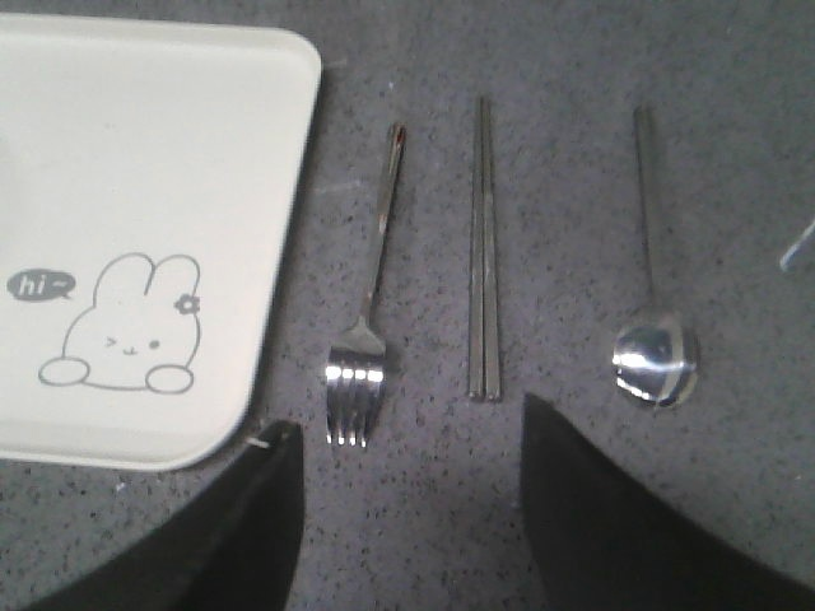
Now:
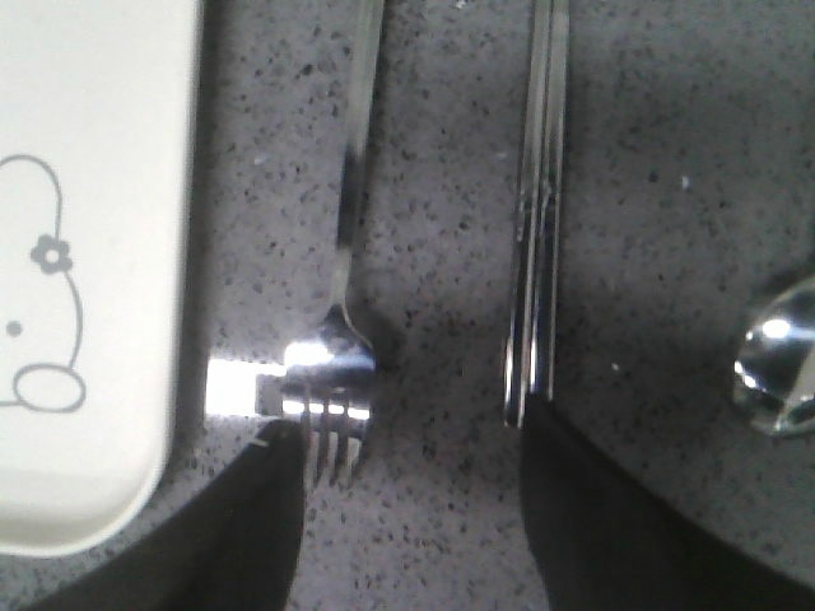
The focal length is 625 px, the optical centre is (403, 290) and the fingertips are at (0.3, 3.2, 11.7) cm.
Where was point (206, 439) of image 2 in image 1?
[268, 413]
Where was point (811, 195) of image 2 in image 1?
[643, 277]
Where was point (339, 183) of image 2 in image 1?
[364, 270]
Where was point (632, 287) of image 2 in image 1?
[544, 324]
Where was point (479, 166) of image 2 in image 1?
[447, 262]
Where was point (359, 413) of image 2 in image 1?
[376, 375]
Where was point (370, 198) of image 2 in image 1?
[384, 278]
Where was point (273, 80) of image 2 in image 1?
[330, 223]
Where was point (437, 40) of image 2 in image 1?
[422, 207]
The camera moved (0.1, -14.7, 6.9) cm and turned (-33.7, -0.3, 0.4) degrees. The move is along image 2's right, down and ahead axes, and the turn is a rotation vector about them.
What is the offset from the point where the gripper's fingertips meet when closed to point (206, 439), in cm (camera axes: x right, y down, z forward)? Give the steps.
In image 1: (268, 413)
Lens distortion: small
Without the rotation = (268, 413) rotated by (33.7, 0.3, -0.4) degrees = (263, 31)
Parallax in y = 31 - 439 = -408 px
Pixels from centre = 31 - 290 = -259 px
Depth = (focal length * move down - pixels from centre * move ahead) / parallax = (625 * (-14.7) - (-259) * 6.9) / (-408) = (-9187.5 - (-1787.1)) / (-408) = -7400.4 / (-408) = 18.1 cm
Right of the camera = (x - centre x) * depth / focal length = (206 - 403) * 18.1 / 625 = -5.7 cm
Down from the camera = (y - centre y) * depth / focal length = (439 - 290) * 18.1 / 625 = 4.3 cm
Offset = (right, down, depth) - fingertips = (-5.7, 4.3, 18.1) - (0.3, 3.2, 11.7) = (-6.0, 1.1, 6.4) cm
Would closing now pinch that exact spot? no
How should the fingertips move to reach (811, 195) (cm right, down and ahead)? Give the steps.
In image 1: (643, 277)
Lens distortion: small
Without the rotation = (643, 277) rotated by (33.7, 0.3, -0.4) degrees = (699, -149)
Parallax in y = -149 - 195 = -344 px
Pixels from centre = -149 - 290 = -439 px
Depth = (focal length * move down - pixels from centre * move ahead) / parallax = (625 * (-14.7) - (-439) * 6.9) / (-344) = (-9187.5 - (-3029.1)) / (-344) = -6158.4 / (-344) = 17.9 cm
Right of the camera = (x - centre x) * depth / focal length = (811 - 403) * 17.9 / 625 = 11.7 cm
Down from the camera = (y - centre y) * depth / focal length = (195 - 290) * 17.9 / 625 = -2.7 cm
Offset = (right, down, depth) - fingertips = (11.7, -2.7, 17.9) - (0.3, 3.2, 11.7) = (11.4, -5.9, 6.2) cm
Would closing now pinch that exact spot? no
